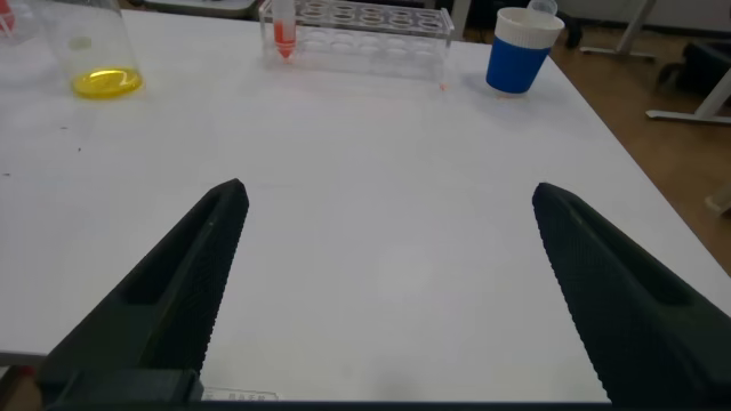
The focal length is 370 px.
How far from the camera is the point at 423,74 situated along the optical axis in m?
0.51

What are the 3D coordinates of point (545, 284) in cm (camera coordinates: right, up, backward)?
(13.6, -5.6, -27.4)

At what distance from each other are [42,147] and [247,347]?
0.29 m

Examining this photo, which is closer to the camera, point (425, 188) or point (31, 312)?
point (31, 312)

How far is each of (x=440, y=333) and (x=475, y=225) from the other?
0.11 meters

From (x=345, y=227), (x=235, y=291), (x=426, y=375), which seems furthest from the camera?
(x=345, y=227)

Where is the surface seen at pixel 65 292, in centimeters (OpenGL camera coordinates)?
(-19.4, -5.5, -23.9)

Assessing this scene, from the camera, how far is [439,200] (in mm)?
332

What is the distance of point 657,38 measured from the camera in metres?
3.08

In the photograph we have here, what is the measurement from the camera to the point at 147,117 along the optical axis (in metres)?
0.39

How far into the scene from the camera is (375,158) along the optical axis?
0.37 meters

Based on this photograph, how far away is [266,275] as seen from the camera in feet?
0.86

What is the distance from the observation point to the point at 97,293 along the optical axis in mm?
240

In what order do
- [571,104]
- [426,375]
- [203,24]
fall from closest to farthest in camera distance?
[426,375] < [571,104] < [203,24]

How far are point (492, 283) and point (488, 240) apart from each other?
0.04 metres

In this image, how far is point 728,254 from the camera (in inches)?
51.77

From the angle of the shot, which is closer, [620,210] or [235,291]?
[235,291]

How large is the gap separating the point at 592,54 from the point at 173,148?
315.9 cm

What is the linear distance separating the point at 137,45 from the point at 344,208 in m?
0.43

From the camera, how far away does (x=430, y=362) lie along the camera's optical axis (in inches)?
8.93

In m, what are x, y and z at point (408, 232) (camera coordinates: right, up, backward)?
(0.037, -0.019, -0.302)

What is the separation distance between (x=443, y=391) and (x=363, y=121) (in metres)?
0.29
